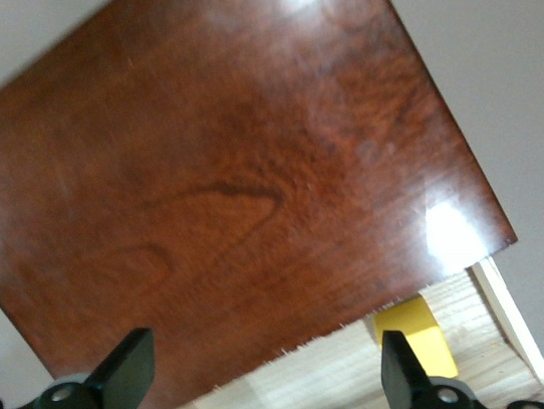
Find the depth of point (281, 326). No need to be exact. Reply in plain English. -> Point (281, 326) is at a depth of 27 centimeters.
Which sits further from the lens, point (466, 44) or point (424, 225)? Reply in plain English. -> Measured from the camera, the farther of point (424, 225) and point (466, 44) is point (466, 44).
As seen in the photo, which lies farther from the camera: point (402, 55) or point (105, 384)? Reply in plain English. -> As for point (402, 55) and point (105, 384), the farther away is point (402, 55).
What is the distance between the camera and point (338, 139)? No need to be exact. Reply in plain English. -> From the look of it, point (338, 139) is 24 centimeters from the camera.
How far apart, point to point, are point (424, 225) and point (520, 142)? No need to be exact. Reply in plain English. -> The distance separating point (424, 225) and point (520, 142) is roughly 26 centimeters.
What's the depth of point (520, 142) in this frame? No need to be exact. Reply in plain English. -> The estimated depth of point (520, 142) from the camera is 41 centimeters.
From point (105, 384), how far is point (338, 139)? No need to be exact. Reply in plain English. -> Measured in 3D, the distance from point (105, 384) to point (338, 139) is 18 centimeters.
